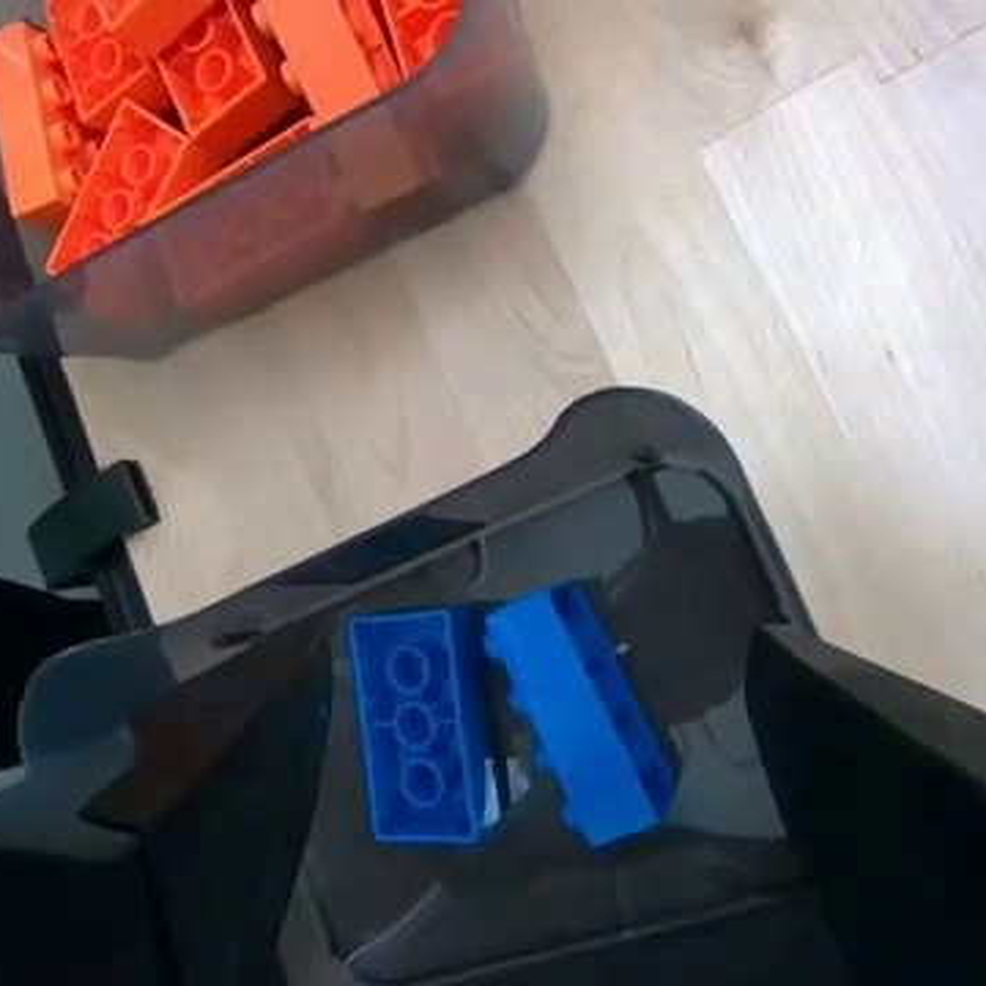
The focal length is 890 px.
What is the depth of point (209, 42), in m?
0.274
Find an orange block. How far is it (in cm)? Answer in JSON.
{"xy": [45, 146], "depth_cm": 29.3}
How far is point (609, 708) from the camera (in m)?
0.222
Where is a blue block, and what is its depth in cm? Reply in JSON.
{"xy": [601, 751], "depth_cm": 22.1}
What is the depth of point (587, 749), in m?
0.222
